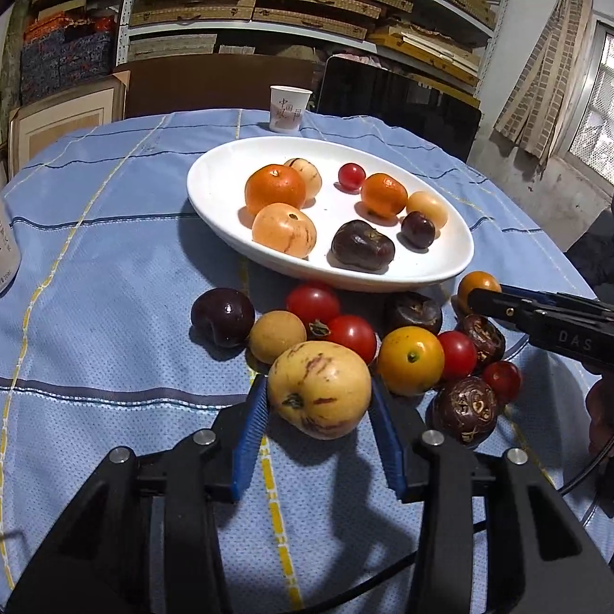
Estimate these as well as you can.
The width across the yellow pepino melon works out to forty-one millimetres.
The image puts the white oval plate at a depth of two hundred twenty-three millimetres.
